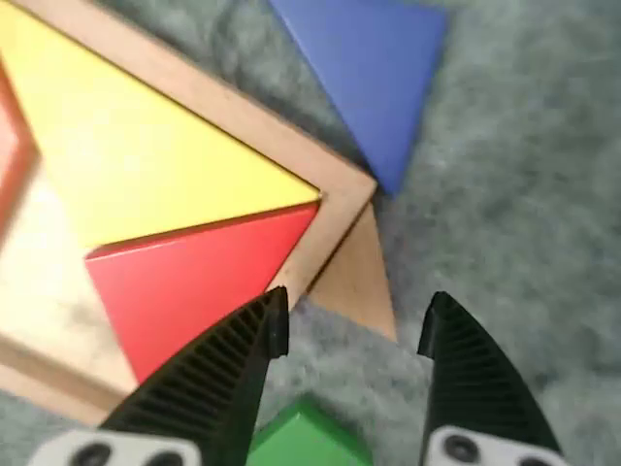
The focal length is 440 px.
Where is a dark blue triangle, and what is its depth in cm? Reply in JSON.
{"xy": [374, 73], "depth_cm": 11.1}
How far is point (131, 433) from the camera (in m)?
0.07
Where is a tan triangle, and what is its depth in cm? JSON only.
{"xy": [354, 276], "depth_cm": 13.5}
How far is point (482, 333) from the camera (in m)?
0.10
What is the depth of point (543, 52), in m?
0.12
